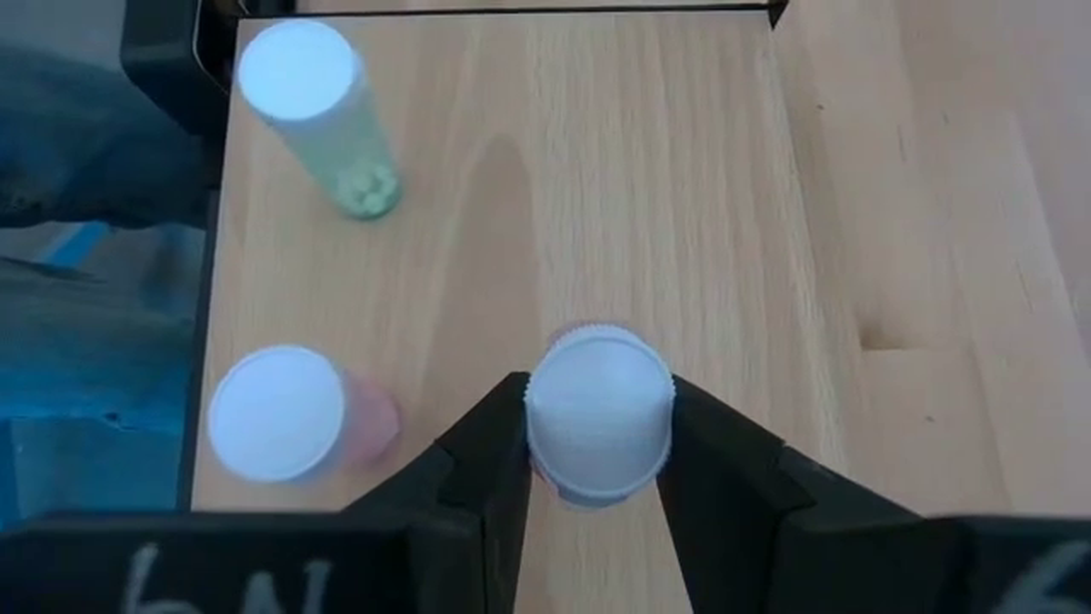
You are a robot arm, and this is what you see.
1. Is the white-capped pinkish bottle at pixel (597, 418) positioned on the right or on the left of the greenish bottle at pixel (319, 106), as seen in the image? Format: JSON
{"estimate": "right"}
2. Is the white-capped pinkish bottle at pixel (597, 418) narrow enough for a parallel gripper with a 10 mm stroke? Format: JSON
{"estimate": false}
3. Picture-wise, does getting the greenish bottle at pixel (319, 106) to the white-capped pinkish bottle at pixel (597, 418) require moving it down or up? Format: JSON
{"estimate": "down"}
